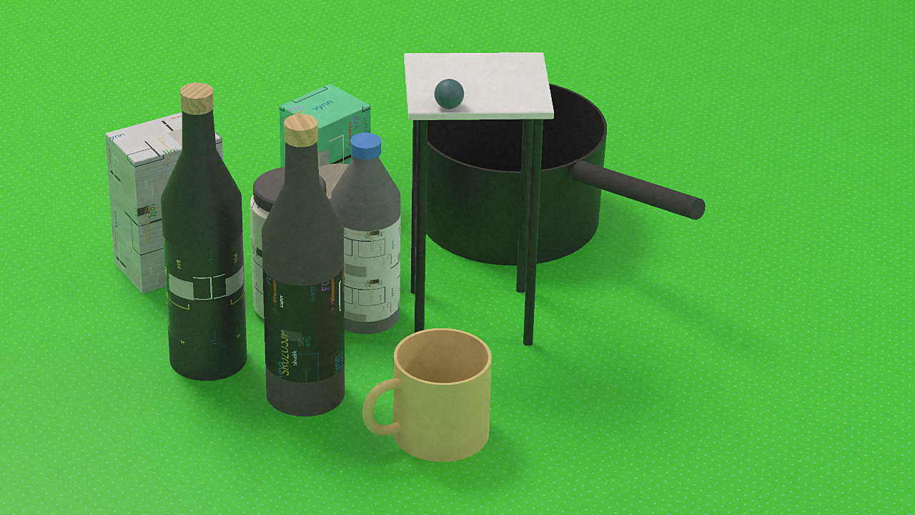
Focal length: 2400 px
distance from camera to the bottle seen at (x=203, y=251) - 7.4 feet
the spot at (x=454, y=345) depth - 7.5 feet
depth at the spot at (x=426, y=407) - 7.2 feet
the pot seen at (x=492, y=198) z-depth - 8.1 feet
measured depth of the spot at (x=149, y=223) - 7.9 feet
